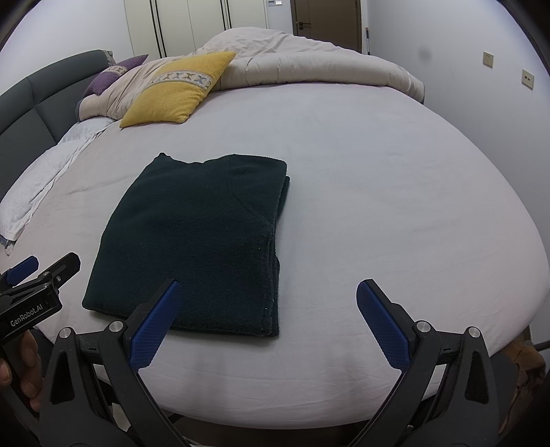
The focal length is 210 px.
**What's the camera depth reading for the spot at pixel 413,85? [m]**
0.621

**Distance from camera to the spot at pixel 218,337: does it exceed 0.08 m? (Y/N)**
Y

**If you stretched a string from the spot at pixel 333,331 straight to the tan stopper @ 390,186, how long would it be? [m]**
can't see any tan stopper

